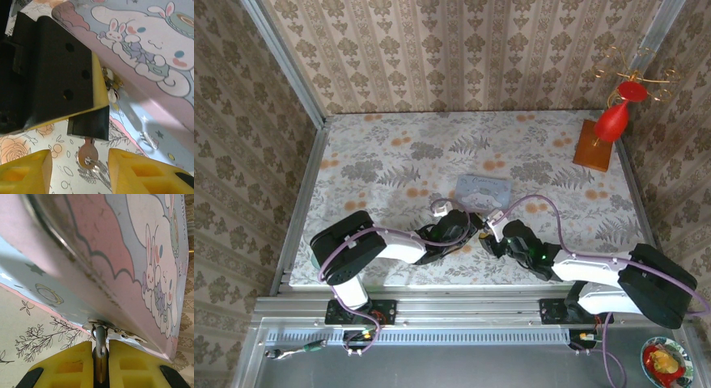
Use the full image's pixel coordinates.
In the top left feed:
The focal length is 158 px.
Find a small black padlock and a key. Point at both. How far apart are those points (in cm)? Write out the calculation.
Small black padlock: pixel (87, 122), depth ~ 10.4 cm
Key: pixel (87, 157), depth ~ 10.4 cm
Difference across the image ~ 2.3 cm
Depth difference = 10.4 - 10.4 = 0.0 cm
Total distance = sqrt(difference across the image**2 + depth difference**2) = sqrt(2.3**2 + 0.0**2) = 2.3 cm
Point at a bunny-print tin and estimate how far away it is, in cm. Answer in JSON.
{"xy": [158, 52], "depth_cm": 11.2}
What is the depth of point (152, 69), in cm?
10.5
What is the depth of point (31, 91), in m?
0.070
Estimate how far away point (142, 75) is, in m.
0.102
